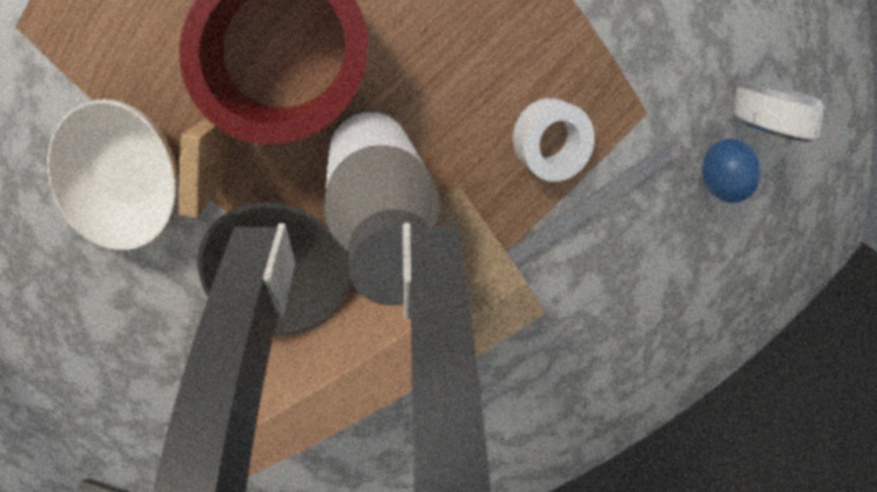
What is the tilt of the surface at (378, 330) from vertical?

0°.

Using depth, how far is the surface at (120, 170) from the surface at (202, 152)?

10.4 cm.

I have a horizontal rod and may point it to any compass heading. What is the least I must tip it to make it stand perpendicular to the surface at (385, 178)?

20°.

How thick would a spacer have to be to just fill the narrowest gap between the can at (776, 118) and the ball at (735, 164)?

1.5 cm.

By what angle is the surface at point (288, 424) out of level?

0°.

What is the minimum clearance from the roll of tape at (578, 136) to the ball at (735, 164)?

12.5 cm.

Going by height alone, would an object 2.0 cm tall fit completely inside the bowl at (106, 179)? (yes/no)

Yes.

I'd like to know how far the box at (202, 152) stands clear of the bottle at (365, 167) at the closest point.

6.7 cm.

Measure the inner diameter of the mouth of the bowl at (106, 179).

9.8 cm.

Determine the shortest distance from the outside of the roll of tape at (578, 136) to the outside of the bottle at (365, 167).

7.5 cm.

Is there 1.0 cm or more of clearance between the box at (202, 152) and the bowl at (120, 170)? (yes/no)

Yes.

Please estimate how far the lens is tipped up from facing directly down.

31°.

